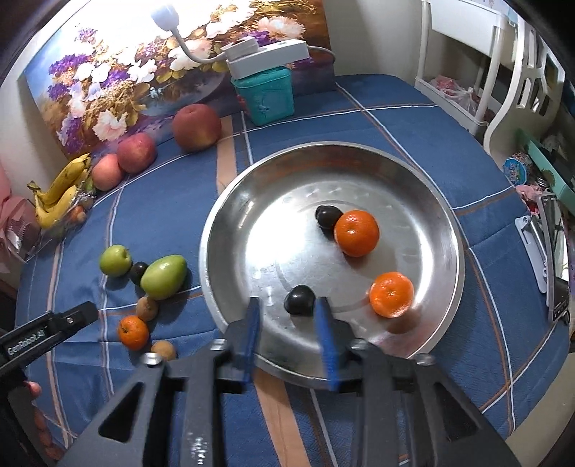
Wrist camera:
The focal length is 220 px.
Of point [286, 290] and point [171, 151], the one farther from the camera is point [171, 151].
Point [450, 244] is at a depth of 16 cm.
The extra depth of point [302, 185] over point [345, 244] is 6 cm.
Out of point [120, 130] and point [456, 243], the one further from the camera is point [120, 130].
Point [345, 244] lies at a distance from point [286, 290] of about 6 cm.
